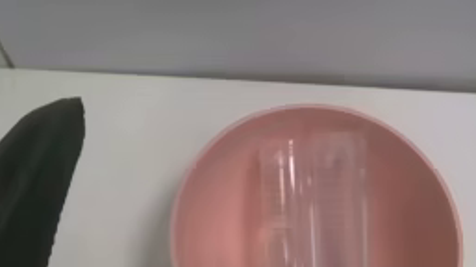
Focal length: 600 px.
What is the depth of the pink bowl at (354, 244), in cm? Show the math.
Physical span ≈ 14.6 cm
Edge pixels: (171, 244), (460, 244)
Span in the image = 460 - 171 = 289 px
Distance from the camera = focal length * physical span / span in the image = 600 * 14.6 / 289 = 30.3 cm
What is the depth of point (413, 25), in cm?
37.0
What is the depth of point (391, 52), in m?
0.40
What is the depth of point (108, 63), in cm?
41.6
